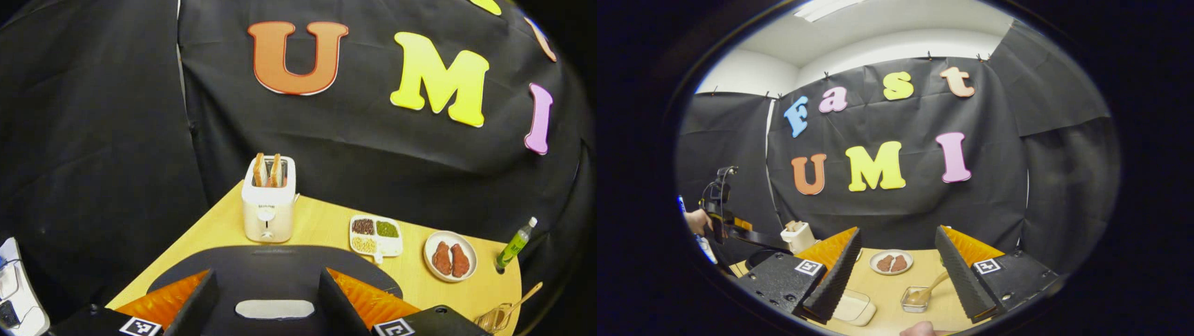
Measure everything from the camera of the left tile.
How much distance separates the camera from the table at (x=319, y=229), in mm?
The camera is 569 millimetres from the table at (x=319, y=229).
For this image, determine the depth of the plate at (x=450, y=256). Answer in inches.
18.0 inches.
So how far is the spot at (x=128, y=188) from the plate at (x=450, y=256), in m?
Just about 1.103 metres.
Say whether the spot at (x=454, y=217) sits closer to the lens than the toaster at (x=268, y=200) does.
No
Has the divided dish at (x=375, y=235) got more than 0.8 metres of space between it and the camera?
No
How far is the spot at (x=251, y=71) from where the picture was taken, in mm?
It's roughly 661 millimetres from the lens.
